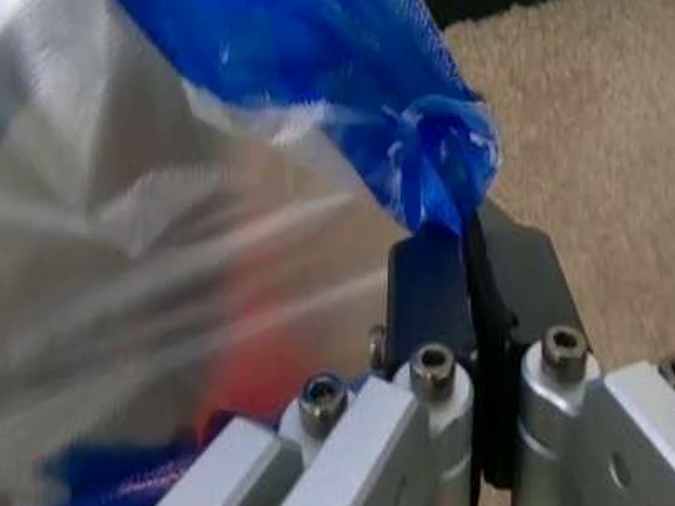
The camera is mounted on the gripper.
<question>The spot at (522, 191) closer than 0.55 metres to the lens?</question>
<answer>Yes</answer>
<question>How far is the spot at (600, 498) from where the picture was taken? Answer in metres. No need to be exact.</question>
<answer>0.08 metres</answer>
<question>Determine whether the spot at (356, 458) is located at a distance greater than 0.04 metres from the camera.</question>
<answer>Yes</answer>
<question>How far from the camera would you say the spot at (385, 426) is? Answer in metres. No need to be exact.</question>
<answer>0.07 metres</answer>
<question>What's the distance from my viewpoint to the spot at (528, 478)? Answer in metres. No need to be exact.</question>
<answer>0.09 metres</answer>
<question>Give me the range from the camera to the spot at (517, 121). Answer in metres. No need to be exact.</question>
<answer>0.40 metres</answer>
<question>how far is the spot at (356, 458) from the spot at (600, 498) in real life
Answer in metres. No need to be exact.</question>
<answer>0.04 metres</answer>
